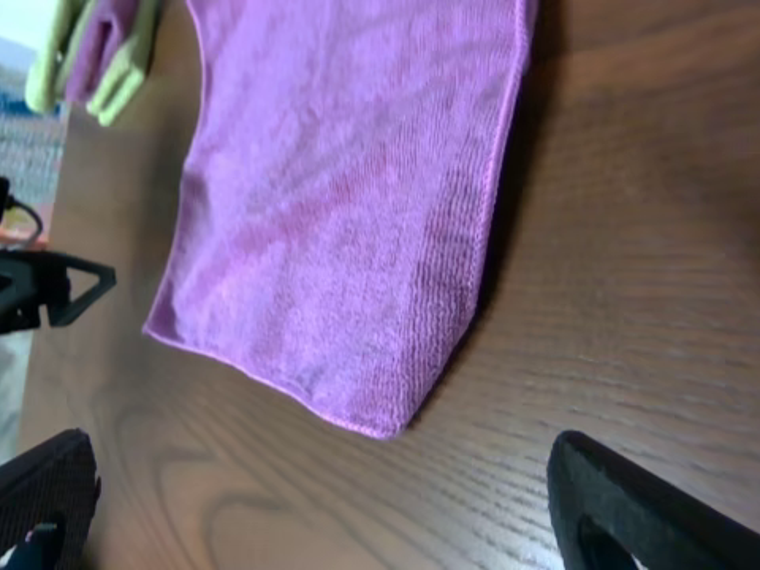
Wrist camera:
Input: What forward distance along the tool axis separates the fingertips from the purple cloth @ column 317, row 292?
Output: 16.0 centimetres
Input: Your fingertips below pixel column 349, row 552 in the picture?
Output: No
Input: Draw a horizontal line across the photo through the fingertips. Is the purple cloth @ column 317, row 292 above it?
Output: Yes
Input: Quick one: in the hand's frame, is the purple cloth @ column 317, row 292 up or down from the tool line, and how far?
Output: Down 4.0 centimetres
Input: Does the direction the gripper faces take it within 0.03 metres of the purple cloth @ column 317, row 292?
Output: No
